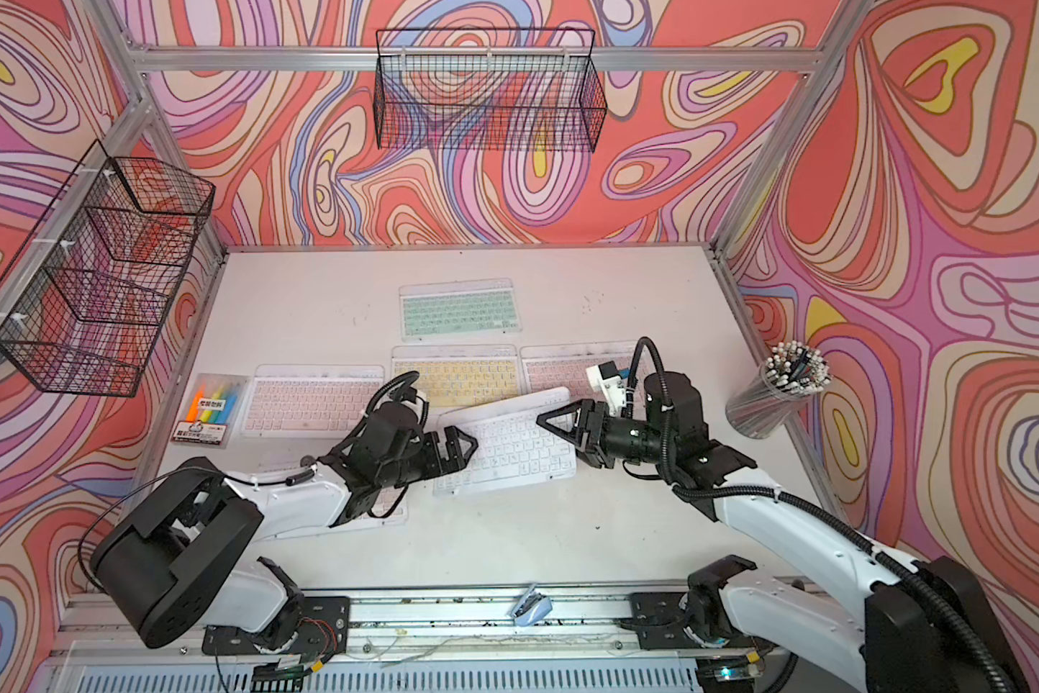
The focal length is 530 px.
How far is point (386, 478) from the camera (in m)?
0.731
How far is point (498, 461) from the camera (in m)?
0.845
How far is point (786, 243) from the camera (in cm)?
103.3
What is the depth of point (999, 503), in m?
0.637
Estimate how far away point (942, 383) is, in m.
0.704
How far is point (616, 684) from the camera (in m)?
0.713
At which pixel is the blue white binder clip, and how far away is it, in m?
(535, 607), 0.751 m
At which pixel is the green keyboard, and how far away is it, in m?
(440, 309), 1.117 m
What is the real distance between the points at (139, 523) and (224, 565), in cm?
8.4
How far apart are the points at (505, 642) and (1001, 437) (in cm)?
67.5
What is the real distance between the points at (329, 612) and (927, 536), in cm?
84.4
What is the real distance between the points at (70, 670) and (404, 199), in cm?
95.3
